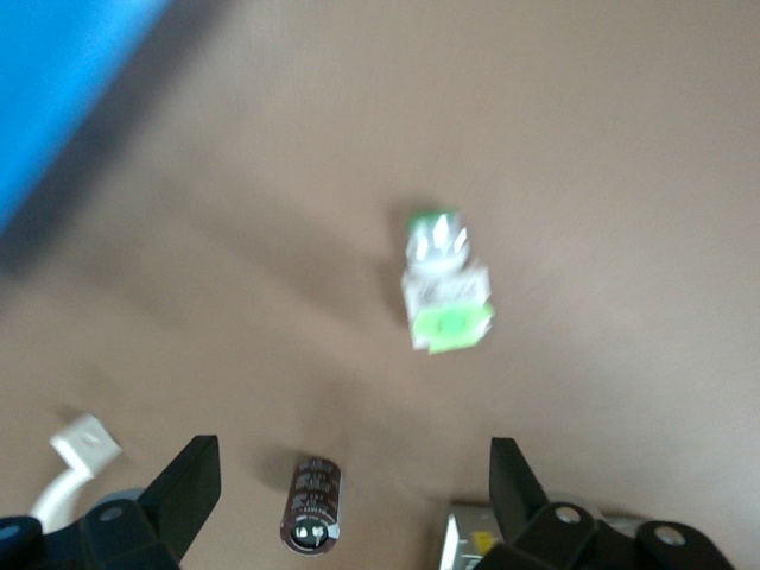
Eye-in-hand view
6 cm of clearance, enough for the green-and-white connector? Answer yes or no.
yes
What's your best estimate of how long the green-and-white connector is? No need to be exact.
about 6 cm
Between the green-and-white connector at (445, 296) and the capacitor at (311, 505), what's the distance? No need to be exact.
about 13 cm
